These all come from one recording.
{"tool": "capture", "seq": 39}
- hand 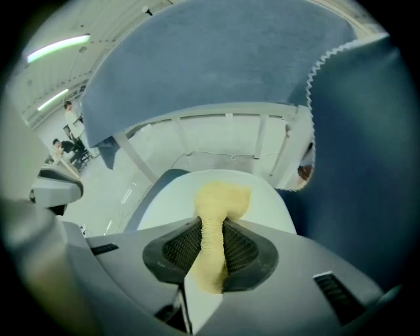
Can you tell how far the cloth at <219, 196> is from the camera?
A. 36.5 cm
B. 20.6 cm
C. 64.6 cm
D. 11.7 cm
D. 11.7 cm
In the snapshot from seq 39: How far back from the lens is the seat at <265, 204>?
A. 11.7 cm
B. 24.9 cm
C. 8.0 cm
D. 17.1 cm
D. 17.1 cm
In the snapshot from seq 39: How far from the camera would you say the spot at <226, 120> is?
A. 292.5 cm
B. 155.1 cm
B. 155.1 cm
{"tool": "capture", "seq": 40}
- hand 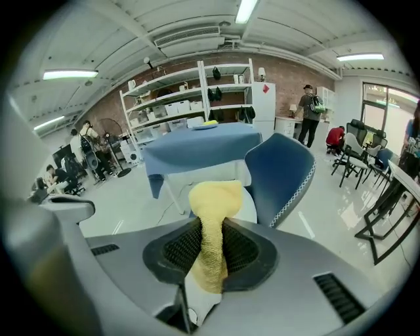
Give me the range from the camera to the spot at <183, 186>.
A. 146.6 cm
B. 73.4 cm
A. 146.6 cm
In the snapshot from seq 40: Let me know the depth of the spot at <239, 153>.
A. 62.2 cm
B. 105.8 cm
A. 62.2 cm
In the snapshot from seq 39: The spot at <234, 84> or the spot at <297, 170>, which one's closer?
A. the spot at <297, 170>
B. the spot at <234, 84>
B. the spot at <234, 84>
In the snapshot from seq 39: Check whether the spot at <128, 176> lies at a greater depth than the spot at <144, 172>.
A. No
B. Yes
B. Yes
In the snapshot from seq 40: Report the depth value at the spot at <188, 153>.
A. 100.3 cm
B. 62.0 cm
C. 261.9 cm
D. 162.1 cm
B. 62.0 cm
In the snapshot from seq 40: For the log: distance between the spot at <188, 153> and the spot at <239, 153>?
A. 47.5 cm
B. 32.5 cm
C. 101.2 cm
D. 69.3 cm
B. 32.5 cm
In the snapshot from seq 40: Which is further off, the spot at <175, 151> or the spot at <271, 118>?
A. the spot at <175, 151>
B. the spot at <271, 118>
B. the spot at <271, 118>
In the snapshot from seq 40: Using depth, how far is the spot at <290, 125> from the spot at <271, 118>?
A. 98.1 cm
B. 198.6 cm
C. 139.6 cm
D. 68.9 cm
D. 68.9 cm
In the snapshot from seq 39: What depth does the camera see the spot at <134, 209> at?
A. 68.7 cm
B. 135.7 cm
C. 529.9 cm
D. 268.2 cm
A. 68.7 cm
